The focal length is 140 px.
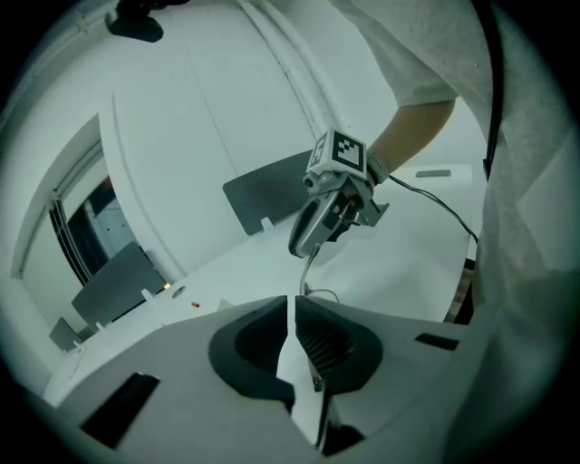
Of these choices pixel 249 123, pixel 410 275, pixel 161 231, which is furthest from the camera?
pixel 249 123

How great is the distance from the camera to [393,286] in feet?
0.525

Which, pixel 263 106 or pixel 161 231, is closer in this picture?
pixel 161 231

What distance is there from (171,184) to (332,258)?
717mm

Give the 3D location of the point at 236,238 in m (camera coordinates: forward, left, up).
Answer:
(0.661, 0.271, -0.042)

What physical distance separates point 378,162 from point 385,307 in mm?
220

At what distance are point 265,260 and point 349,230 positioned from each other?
0.240 metres

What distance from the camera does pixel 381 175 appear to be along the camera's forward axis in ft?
0.649

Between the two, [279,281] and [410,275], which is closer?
[410,275]

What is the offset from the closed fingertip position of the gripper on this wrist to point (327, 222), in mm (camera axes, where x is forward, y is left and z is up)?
(69, -42, 64)

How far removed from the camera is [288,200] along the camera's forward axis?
61.4 cm

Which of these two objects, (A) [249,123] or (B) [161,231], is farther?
(A) [249,123]

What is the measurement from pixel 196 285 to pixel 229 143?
64.3cm

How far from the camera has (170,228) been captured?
52.0cm

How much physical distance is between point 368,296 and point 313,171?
0.211 meters

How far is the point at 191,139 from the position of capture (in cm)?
49.5

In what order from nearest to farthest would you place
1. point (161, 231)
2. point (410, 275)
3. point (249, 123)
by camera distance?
point (410, 275)
point (161, 231)
point (249, 123)

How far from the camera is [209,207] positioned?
0.588 metres

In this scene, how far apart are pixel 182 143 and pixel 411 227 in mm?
899

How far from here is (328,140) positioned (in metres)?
0.161

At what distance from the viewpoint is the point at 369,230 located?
0.993 feet

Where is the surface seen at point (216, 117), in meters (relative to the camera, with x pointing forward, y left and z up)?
(0.519, 0.368, 0.565)

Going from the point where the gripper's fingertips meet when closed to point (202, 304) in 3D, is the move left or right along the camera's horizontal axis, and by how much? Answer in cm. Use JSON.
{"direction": "left", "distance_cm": 23.1}

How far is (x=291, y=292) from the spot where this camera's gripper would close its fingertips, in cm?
14.0

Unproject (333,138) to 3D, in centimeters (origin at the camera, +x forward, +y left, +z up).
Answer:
(16.2, -6.0, 12.7)

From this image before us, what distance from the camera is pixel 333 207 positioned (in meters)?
0.179

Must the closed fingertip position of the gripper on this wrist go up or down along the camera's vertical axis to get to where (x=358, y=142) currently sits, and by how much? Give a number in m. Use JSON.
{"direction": "up", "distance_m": 0.185}
